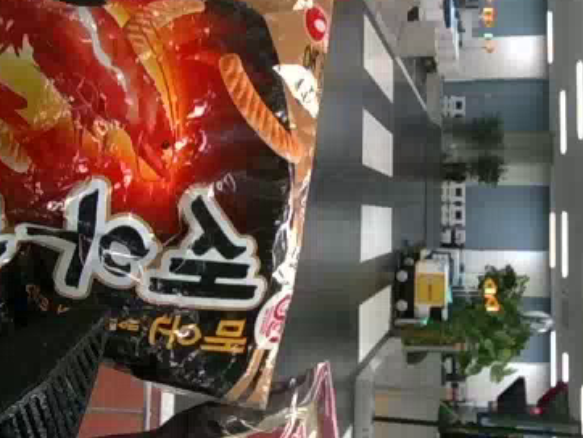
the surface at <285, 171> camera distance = 0.24 m
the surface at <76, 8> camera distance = 0.21 m
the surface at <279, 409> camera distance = 0.27 m
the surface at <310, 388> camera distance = 0.28 m
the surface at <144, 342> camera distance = 0.24 m
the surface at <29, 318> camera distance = 0.23 m
